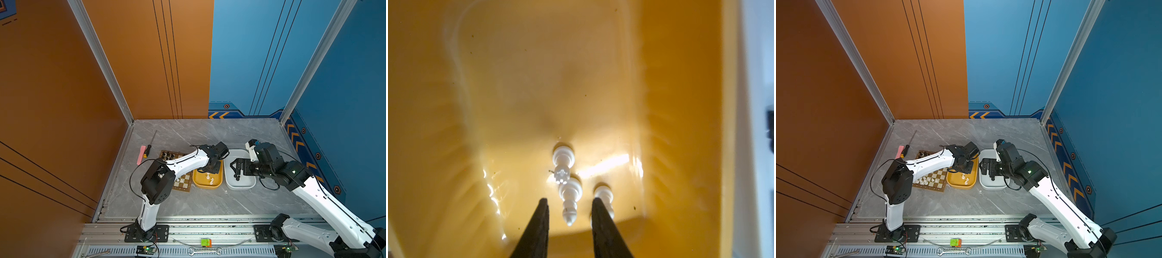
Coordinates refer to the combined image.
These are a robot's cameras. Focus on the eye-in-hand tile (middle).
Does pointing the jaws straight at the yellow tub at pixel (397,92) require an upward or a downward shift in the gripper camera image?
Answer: up
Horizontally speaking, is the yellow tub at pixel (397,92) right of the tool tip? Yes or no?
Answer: no
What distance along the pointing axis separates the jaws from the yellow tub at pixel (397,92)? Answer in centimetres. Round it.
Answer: 3 cm
